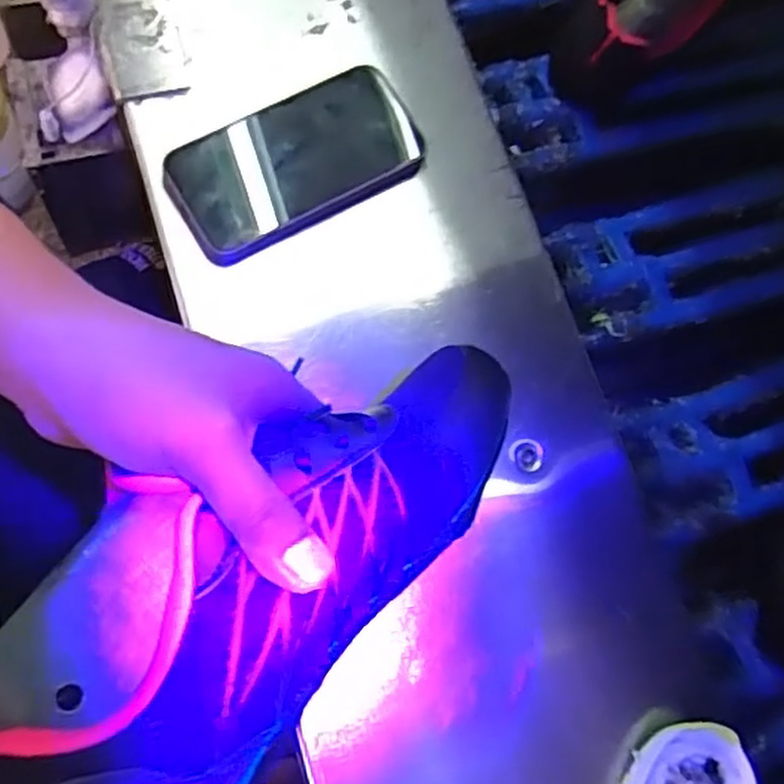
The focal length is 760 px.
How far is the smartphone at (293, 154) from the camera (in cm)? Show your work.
Opposite edges: (182, 217), (404, 109)
Real span across the view ≈ 15.9 cm
Span in pixels = √((404 − 182)² + (217 − 109)²) = 247 px
Depth = focal length × real span ÷ span in pixels = 760 × 15.9 ÷ 247 = 48.9 cm
